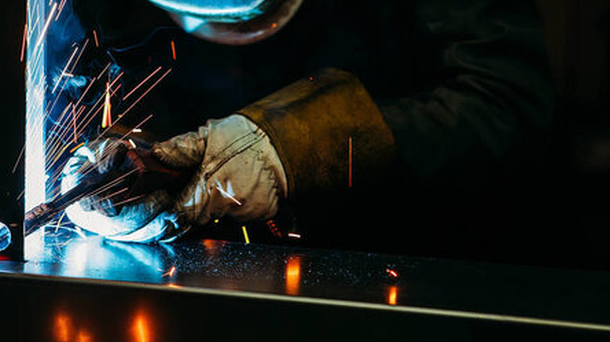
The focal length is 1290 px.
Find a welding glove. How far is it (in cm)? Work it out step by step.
Position in the image: (226, 172)
Opposite edges: (155, 155), (286, 186)
Apparent span = √((286 - 155)² + (186 - 155)²) = 135 px
Real span ≈ 11.6 cm
Depth = focal length × real span / apparent span = 1290 × 11.6 / 135 = 110.8 cm
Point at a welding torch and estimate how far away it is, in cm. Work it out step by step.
Position in the image: (113, 181)
Opposite edges: (26, 214), (187, 171)
Apparent span = √((187 - 26)² + (214 - 171)²) = 167 px
Real span ≈ 14.1 cm
Depth = focal length × real span / apparent span = 1290 × 14.1 / 167 = 108.9 cm
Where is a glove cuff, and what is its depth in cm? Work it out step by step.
Position in the image: (324, 132)
Opposite edges: (246, 106), (393, 160)
Apparent span = √((393 - 246)² + (160 - 106)²) = 157 px
Real span ≈ 13.6 cm
Depth = focal length × real span / apparent span = 1290 × 13.6 / 157 = 111.7 cm
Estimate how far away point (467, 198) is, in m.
1.12
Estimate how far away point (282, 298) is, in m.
0.96
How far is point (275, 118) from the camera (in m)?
1.12
